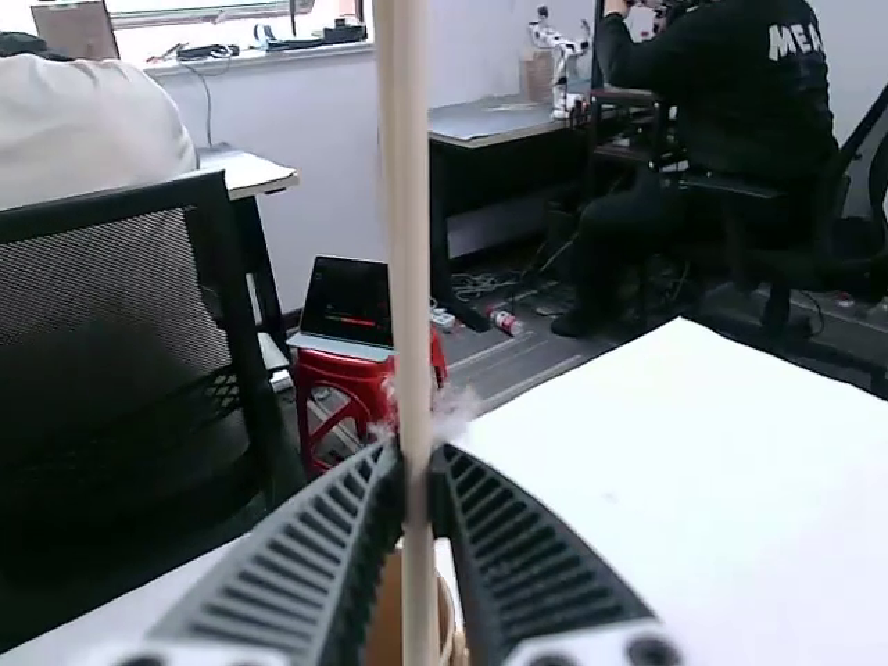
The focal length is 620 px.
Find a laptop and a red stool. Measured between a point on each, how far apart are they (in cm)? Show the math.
Laptop: pixel (347, 312), depth: about 138.4 cm
Red stool: pixel (358, 378), depth: about 133.0 cm
Gap in the image plane: about 14.4 cm
Depth gap = 138.4 - 133.0 = 5.4 cm
Total distance = sqrt(gap in the image plane^2 + depth gap^2) = sqrt(14.4^2 + 5.4^2) = 15.4 cm
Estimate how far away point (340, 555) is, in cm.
9.4
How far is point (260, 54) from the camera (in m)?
1.881
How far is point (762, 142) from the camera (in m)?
1.547
